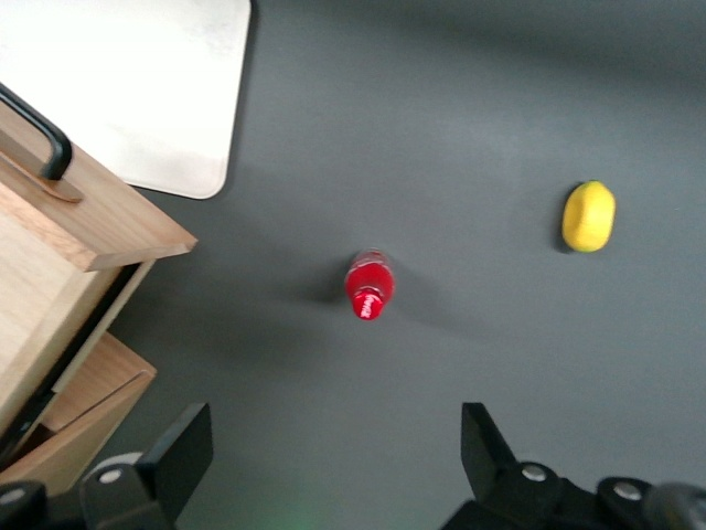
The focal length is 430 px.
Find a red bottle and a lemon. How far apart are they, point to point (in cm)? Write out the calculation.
Red bottle: at (368, 278), depth ≈ 42.1 cm
Lemon: at (589, 210), depth ≈ 49.1 cm
Offset in the image plane ≈ 27.0 cm
Depth offset = 49.1 − 42.1 = 7.0 cm
Distance = √(offset in the image plane² + depth offset²) = √(27.0² + 7.0²) = 27.9 cm
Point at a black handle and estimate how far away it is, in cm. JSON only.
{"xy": [62, 151], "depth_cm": 29.2}
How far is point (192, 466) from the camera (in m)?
0.13
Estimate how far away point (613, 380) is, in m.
0.58
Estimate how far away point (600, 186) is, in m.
0.50
